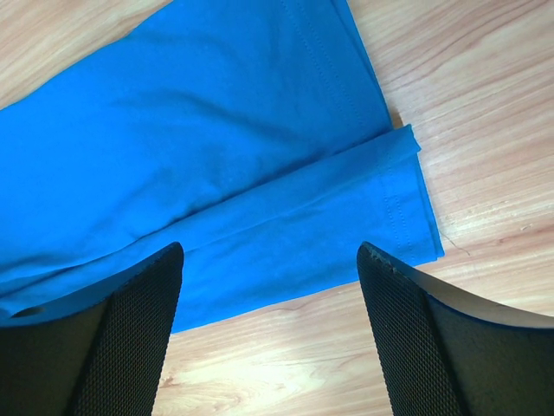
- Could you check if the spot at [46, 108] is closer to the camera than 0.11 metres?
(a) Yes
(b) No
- (b)
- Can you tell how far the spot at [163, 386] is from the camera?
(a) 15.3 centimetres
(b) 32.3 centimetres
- (b)
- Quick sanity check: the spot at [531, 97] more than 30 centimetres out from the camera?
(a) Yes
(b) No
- (b)
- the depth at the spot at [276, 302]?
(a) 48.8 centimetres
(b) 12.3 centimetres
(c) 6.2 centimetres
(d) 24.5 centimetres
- (d)
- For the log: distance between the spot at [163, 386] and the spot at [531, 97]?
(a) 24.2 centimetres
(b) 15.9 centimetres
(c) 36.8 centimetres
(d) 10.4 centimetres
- (c)
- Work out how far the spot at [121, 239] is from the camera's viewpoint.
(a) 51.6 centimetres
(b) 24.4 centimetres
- (b)
